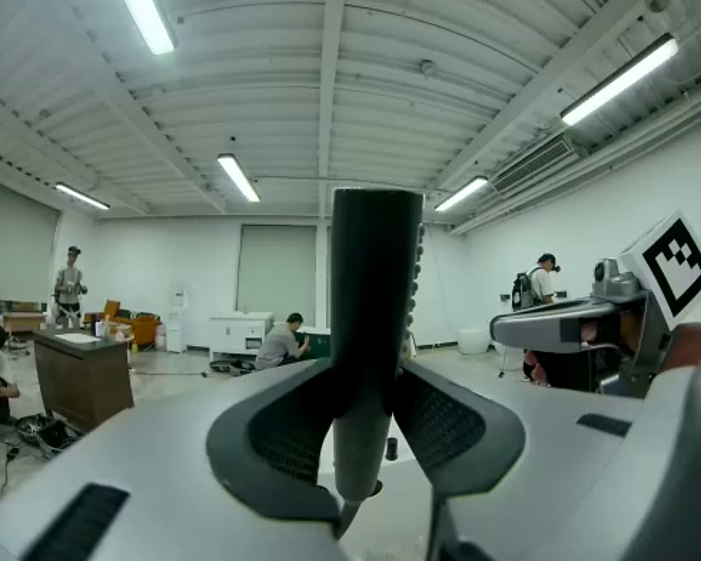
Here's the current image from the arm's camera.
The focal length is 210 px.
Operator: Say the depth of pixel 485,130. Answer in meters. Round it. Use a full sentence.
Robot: The camera sees pixel 485,130 at a depth of 1.7 metres.
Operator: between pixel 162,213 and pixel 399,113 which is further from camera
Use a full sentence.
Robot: Between pixel 162,213 and pixel 399,113, the one lying at greater depth is pixel 162,213.
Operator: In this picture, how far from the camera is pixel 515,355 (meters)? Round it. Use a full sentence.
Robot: Pixel 515,355 sits 2.6 metres from the camera.
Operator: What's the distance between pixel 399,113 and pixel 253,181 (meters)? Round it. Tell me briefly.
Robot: Straight-line distance, pixel 399,113 to pixel 253,181: 2.3 metres.
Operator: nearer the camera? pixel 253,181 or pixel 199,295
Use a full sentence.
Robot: Depth-wise, of pixel 253,181 and pixel 199,295, the nearer is pixel 253,181.
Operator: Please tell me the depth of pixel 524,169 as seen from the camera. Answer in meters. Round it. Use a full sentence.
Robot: From where the picture was taken, pixel 524,169 is about 2.1 metres away.
